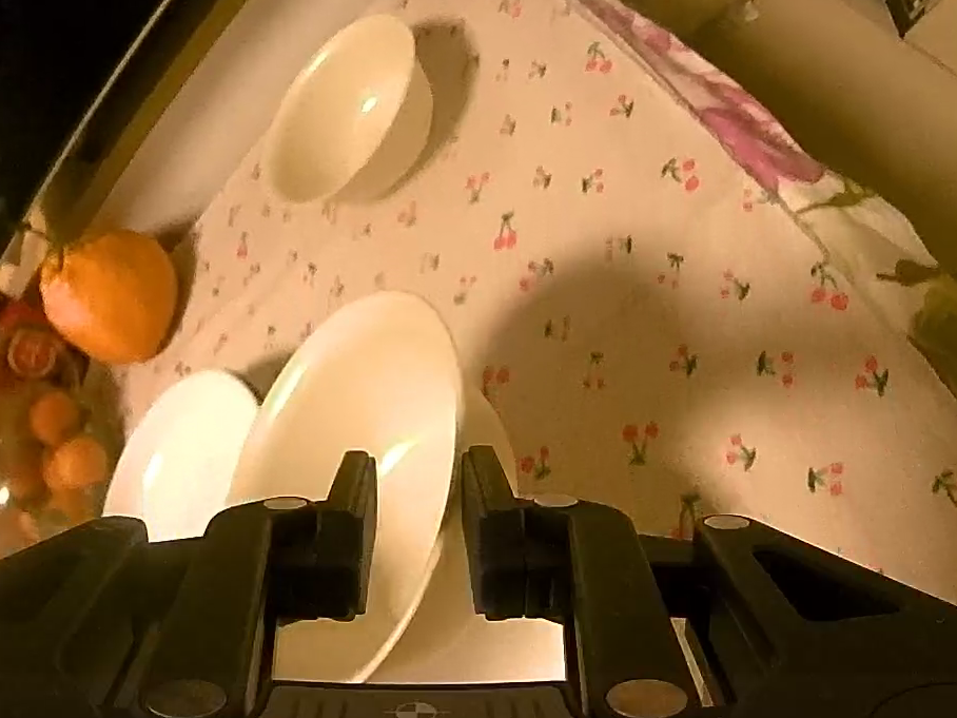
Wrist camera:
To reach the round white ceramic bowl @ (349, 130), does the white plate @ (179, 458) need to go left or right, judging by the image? Right.
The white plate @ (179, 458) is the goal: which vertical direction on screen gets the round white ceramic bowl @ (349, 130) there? Down.
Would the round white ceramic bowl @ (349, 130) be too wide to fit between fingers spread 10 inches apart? No.
